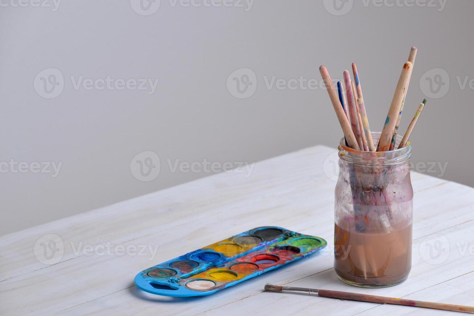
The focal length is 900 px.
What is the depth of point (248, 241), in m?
0.896
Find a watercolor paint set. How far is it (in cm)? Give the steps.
Location: (227, 263)
Opposite edges: (139, 287), (325, 240)
Size in the image = sqrt((325 - 139)^2 + (287 - 240)^2) = 192 px
True size ≈ 18.1 cm
Distance = focal length * true size / size in the image = 900 * 18.1 / 192 = 84.8 cm
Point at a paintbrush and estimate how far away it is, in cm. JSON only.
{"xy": [375, 298], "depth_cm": 77.8}
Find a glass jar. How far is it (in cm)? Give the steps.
Location: (373, 216)
Opposite edges: (372, 286), (374, 132)
Size in the image = sqrt((374 - 372)^2 + (286 - 132)^2) = 154 px
True size ≈ 13.5 cm
Distance = focal length * true size / size in the image = 900 * 13.5 / 154 = 78.9 cm
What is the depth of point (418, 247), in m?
0.881
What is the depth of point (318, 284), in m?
0.813
